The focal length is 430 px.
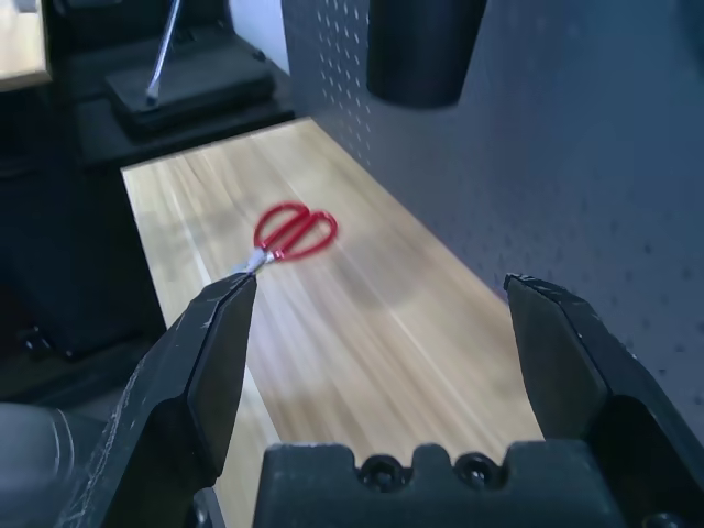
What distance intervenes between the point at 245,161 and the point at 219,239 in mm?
167

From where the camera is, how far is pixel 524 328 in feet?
0.375

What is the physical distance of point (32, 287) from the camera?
90.1cm

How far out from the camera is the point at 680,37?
0.707 ft

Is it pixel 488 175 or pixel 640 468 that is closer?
pixel 640 468

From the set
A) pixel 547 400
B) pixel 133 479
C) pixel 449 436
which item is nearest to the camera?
pixel 133 479

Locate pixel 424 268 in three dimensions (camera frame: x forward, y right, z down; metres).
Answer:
(0.452, 0.079, 0.008)

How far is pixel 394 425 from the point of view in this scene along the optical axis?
1.084ft

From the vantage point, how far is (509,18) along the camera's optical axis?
0.298 metres

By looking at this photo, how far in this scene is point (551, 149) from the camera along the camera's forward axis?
12.01 inches

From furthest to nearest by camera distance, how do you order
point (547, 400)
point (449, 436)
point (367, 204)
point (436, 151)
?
point (367, 204) → point (436, 151) → point (449, 436) → point (547, 400)

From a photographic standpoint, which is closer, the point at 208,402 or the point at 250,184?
the point at 208,402

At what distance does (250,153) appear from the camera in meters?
0.626

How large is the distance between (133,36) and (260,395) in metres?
1.393

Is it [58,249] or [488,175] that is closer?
[488,175]

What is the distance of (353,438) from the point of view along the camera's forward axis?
0.324 m

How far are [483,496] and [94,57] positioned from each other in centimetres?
156.6

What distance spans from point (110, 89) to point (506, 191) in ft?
3.089

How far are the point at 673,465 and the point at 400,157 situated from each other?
44.7 cm

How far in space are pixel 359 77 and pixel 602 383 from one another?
1.622 feet

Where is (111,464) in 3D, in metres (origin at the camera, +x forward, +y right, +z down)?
(0.066, -0.036, 0.031)

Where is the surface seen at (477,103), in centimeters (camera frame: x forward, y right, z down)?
(35.4, 10.6, -12.7)

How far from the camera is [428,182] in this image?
458 millimetres
